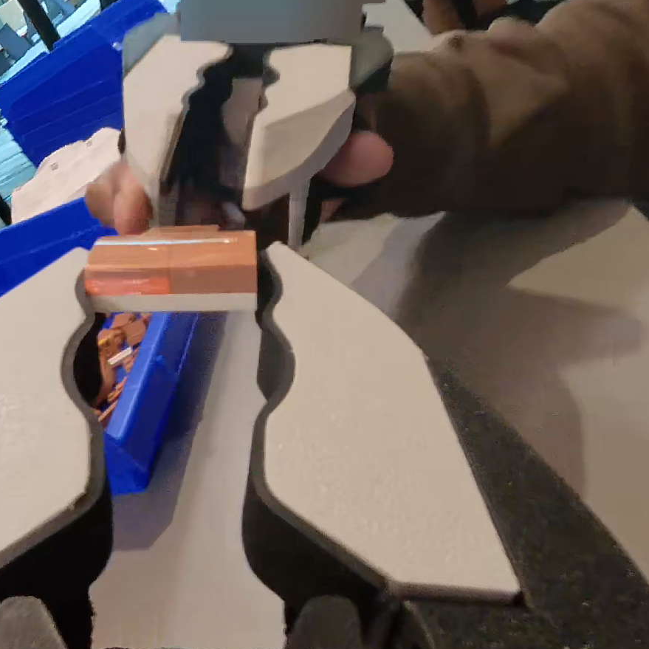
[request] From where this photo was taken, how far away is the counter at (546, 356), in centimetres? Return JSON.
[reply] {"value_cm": 30.6}
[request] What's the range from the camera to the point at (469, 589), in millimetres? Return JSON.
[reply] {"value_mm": 69}
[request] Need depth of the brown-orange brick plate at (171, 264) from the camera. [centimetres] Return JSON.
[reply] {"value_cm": 10.7}
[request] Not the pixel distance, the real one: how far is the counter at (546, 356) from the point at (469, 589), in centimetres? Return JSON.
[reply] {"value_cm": 25.1}
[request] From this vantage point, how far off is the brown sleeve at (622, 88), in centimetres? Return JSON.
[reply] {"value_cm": 33.3}
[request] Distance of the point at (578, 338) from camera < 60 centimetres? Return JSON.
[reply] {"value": true}
